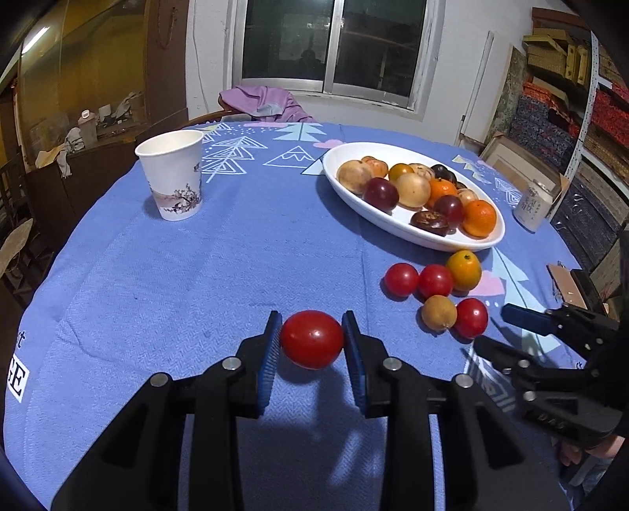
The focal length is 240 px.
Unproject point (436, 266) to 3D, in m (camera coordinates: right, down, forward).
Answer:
(0.103, 0.006, 0.179)

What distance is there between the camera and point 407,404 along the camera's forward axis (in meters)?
0.055

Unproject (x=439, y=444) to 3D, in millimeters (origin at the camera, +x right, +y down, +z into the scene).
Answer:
(84, 120, 106)

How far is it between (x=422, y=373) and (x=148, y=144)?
12.66 inches

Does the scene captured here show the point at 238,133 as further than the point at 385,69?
No

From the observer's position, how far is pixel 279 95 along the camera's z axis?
2.840ft

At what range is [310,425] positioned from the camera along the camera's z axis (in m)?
0.115

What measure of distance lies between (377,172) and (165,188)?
0.249 metres

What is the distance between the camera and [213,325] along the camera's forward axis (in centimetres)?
15.3

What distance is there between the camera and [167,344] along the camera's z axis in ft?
0.443

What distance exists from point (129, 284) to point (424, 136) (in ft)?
5.183

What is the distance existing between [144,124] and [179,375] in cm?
110.8

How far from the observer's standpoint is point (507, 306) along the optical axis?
15.8 cm

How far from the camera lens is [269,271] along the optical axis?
19.2cm

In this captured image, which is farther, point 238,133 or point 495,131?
point 495,131

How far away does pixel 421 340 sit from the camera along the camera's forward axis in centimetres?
16.0

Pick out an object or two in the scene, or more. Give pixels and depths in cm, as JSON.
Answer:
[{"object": "paper cup", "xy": [173, 179], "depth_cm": 19.3}, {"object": "red tomato", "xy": [311, 338], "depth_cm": 9.9}]

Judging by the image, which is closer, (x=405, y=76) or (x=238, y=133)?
(x=238, y=133)
